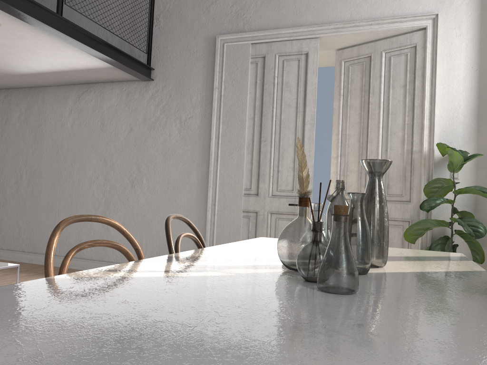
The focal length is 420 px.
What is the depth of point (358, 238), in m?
1.30
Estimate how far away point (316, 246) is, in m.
1.11
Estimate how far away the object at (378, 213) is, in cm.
153.5
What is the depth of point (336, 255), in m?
0.99
